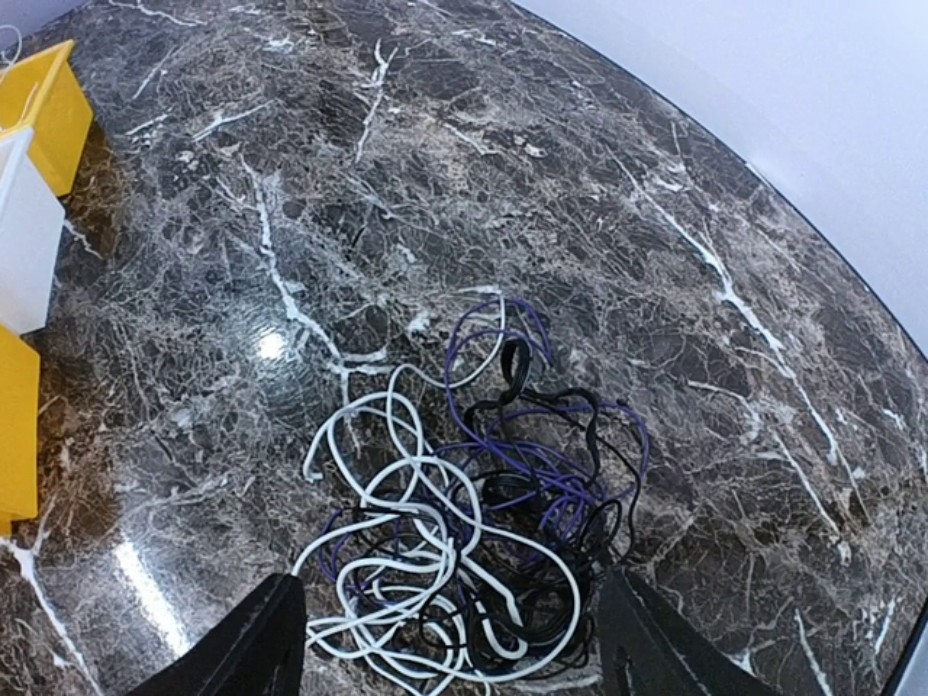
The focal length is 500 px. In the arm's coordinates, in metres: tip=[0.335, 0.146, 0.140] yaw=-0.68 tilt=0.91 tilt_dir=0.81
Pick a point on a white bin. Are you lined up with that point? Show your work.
White bin: pixel (31, 209)
Spot straight below the gripper: (423, 588)
Error right in the picture: about -0.261 m
Error up in the picture: about 0.188 m
Picture right, in the arm's axes = (cos(yaw), sin(yaw)) = (cos(-0.68), sin(-0.68)) = (0.778, -0.629)
Picture up, in the arm's axes = (-sin(yaw), cos(yaw)) = (0.629, 0.778)
Move = error right * picture right + error up * picture up = -0.261 * (0.778, -0.629) + 0.188 * (0.629, 0.778) = (-0.085, 0.310) m
Target = tip + move = (0.335, 0.146) + (-0.085, 0.310) = (0.250, 0.456) m
Length of the move = sqrt((-0.085)^2 + 0.310^2) = 0.321 m
Lined up (within 0.02 m)? 0.321 >= 0.02, so no
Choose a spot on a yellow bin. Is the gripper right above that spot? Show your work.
Yellow bin: pixel (55, 123)
Spot straight below the gripper: (423, 588)
Error right in the picture: about -0.286 m
Error up in the picture: about 0.271 m
Picture right, in the arm's axes = (cos(yaw), sin(yaw)) = (cos(-0.68), sin(-0.68)) = (0.778, -0.629)
Picture up, in the arm's axes = (-sin(yaw), cos(yaw)) = (0.629, 0.778)
Move = error right * picture right + error up * picture up = -0.286 * (0.778, -0.629) + 0.271 * (0.629, 0.778) = (-0.052, 0.391) m
Target = tip + move = (0.335, 0.146) + (-0.052, 0.391) = (0.283, 0.537) m
Length of the move = sqrt((-0.052)^2 + 0.391^2) = 0.394 m
Lined up (within 0.02 m)? 0.394 >= 0.02, so no
